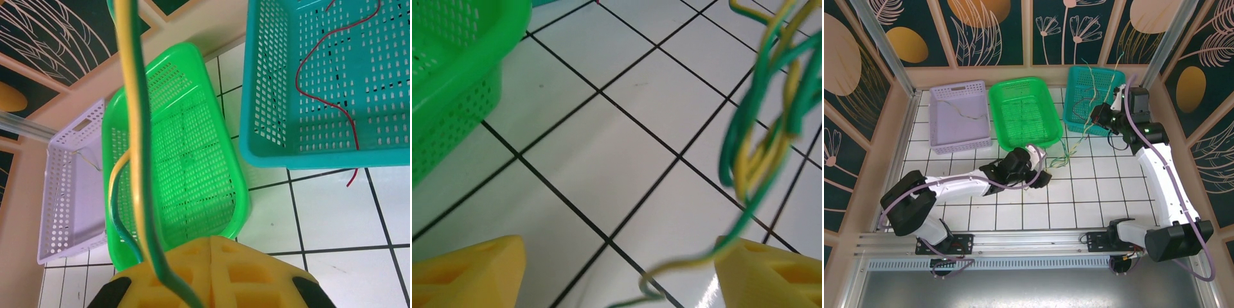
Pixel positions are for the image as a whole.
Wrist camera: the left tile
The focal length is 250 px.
Operator: Distance to pixel [79, 256] exceeds distance to pixel [368, 153] by how much? A rough figure will do.
Robot: 39 cm
Operator: Can you estimate how far pixel [332, 161] is from pixel [368, 153]? A rough figure will do.
Robot: 3 cm
Operator: From this vantage point, how far off is pixel [76, 114]? A rough figure will do.
Robot: 79 cm
Operator: How much further from the lens than pixel [268, 172] is pixel [10, 229]? A rough figure will do.
Robot: 32 cm
Operator: How far would I have to move to get from pixel [268, 172] to pixel [160, 260] in a straight line? A rough figure will do.
Robot: 36 cm
Operator: What's the distance from my viewpoint to pixel [332, 161]? A rough figure will do.
Robot: 25 cm
Operator: How far off is pixel [160, 260] from whoever took this picture? A rough figure will do.
Robot: 6 cm
